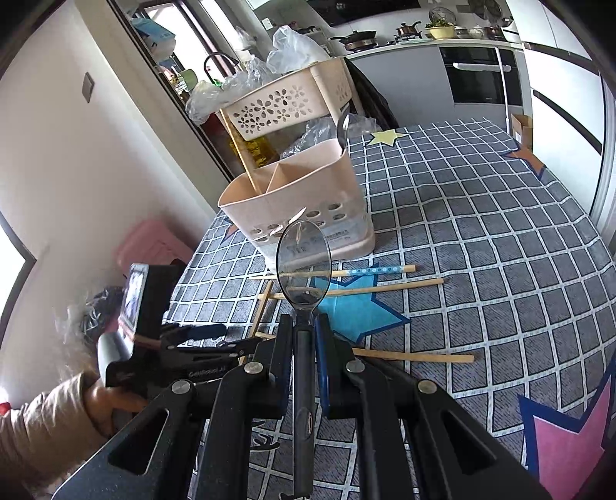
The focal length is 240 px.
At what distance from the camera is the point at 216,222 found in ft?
1.838

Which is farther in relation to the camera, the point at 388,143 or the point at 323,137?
the point at 323,137

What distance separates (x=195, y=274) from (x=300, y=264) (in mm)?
381

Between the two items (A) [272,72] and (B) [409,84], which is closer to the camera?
(A) [272,72]

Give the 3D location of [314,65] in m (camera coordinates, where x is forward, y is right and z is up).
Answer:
(0.413, 0.030, 0.464)

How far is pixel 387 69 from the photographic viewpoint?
1.172m

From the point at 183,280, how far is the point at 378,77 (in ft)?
5.873

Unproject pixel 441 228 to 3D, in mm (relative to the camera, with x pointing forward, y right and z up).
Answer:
(257, 176, 43)

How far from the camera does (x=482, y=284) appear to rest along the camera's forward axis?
0.191m

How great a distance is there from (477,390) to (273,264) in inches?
11.13

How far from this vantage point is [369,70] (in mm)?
1239

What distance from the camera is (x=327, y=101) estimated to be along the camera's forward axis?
0.491 metres

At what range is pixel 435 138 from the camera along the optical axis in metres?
0.402

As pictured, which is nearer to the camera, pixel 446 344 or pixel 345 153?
pixel 446 344

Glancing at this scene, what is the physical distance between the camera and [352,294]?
25.8 centimetres

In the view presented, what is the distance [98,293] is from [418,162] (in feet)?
4.045

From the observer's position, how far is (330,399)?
0.068m

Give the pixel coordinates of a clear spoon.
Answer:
(303, 262)
